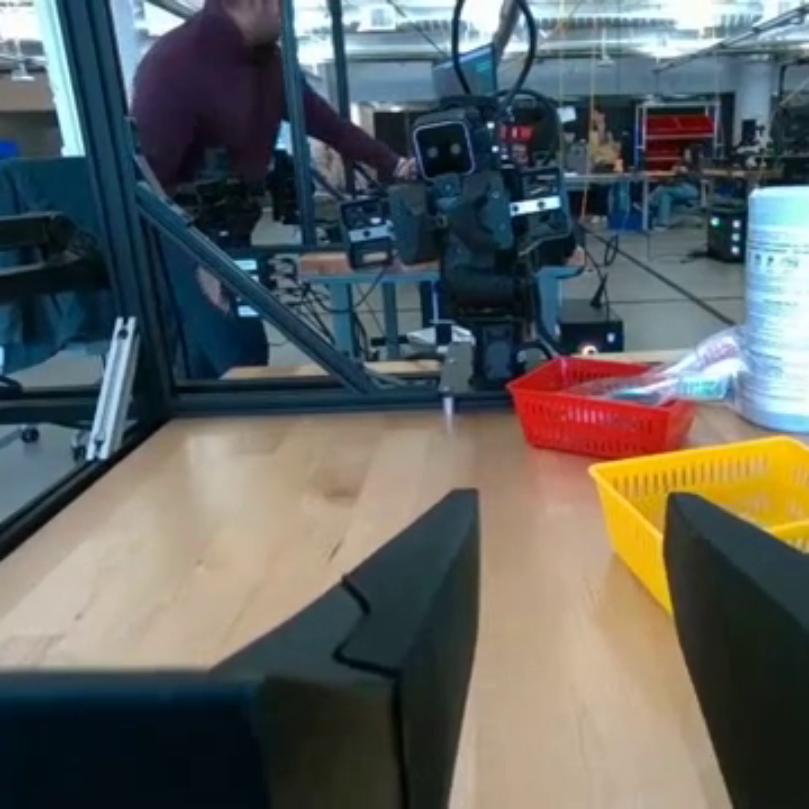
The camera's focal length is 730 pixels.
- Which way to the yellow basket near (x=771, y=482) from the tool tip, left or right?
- right
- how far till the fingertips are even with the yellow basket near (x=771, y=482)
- roughly 0.367 m
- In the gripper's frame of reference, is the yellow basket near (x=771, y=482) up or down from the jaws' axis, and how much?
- 0.178 m down
